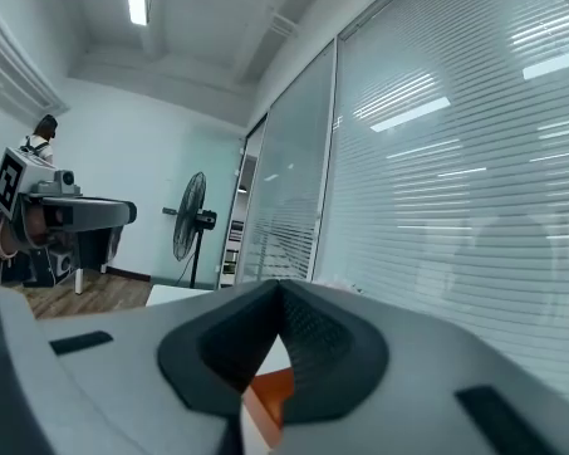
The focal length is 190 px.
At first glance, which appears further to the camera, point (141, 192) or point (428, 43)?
point (141, 192)

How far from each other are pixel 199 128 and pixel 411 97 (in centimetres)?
254.5

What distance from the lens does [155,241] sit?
212.8cm

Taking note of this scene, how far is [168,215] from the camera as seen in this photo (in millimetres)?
2171

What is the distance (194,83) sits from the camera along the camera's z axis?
82.13 inches

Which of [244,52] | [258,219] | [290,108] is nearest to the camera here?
[290,108]

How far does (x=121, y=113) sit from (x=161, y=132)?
657 millimetres

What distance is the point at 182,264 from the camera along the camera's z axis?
231.0cm

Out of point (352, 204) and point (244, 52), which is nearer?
point (352, 204)

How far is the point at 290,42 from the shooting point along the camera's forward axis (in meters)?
1.472

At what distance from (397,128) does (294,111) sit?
924 mm

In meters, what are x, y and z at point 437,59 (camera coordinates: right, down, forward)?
(0.510, -0.506, 0.355)

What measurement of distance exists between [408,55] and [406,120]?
11.14 inches

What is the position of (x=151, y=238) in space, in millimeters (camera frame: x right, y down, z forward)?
(-1655, 194, 2103)

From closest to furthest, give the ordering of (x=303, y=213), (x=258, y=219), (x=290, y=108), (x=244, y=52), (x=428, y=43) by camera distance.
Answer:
(x=428, y=43)
(x=303, y=213)
(x=290, y=108)
(x=258, y=219)
(x=244, y=52)

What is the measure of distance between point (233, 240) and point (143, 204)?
4.133 ft

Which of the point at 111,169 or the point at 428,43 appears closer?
the point at 428,43

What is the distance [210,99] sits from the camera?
222.6cm

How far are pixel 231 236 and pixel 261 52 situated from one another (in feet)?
8.662

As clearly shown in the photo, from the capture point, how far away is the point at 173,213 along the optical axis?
2.157 metres

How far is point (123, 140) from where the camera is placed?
179.5 centimetres

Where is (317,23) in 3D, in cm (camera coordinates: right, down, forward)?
(29.3, -166.2, 99.6)

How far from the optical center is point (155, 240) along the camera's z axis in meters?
2.126
